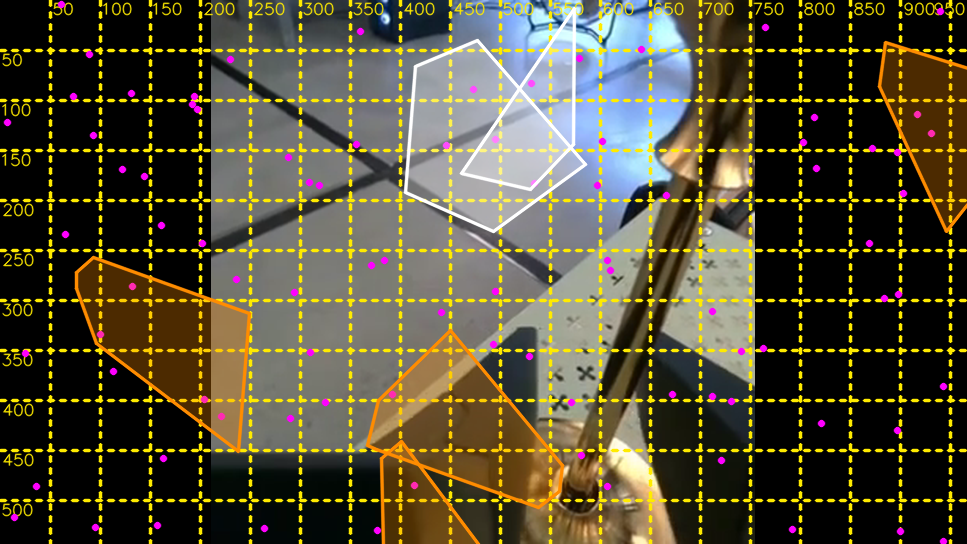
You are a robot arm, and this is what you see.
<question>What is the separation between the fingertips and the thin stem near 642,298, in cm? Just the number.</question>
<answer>4</answer>
